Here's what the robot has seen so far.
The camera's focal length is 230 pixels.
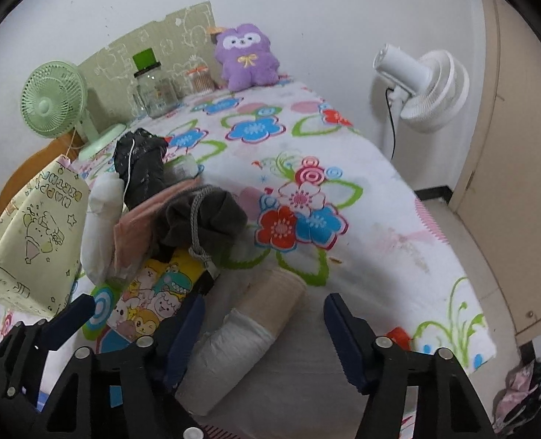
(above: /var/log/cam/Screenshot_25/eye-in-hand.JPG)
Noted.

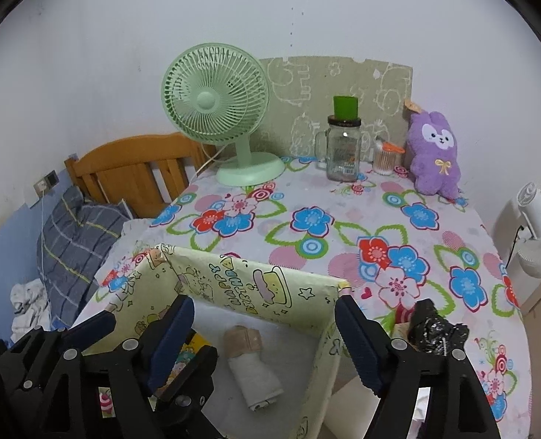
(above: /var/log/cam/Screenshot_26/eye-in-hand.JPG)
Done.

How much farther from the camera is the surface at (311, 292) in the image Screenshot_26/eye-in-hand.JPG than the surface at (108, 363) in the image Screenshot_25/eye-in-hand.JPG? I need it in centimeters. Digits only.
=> 12.2
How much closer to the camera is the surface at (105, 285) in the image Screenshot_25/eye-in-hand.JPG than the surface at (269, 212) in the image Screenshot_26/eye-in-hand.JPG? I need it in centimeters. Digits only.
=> 26.2
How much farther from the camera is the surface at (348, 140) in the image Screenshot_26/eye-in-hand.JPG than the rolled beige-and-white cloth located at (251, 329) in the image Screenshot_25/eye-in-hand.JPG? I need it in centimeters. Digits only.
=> 32.2
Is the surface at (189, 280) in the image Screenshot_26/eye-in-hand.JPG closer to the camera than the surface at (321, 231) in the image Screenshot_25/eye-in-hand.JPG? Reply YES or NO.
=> NO
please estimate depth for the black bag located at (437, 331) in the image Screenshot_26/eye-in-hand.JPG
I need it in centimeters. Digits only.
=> 13.6
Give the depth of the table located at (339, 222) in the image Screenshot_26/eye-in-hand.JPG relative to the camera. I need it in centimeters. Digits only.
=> 37.5
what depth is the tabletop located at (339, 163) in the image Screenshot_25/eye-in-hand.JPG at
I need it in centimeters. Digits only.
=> 20.9
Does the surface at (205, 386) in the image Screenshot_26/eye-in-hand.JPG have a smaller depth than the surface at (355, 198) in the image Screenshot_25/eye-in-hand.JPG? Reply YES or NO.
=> YES
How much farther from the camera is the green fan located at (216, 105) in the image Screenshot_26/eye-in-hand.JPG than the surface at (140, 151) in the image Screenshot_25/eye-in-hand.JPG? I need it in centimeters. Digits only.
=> 20.5
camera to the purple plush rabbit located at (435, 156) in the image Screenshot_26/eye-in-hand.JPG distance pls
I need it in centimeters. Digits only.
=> 39.2
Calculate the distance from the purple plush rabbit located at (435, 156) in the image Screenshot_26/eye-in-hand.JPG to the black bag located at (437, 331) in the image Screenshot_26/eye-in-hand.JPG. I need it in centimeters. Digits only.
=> 41.5
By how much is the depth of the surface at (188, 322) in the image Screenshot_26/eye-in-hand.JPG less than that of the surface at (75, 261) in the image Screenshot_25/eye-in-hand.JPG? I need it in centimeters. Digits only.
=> 7.4
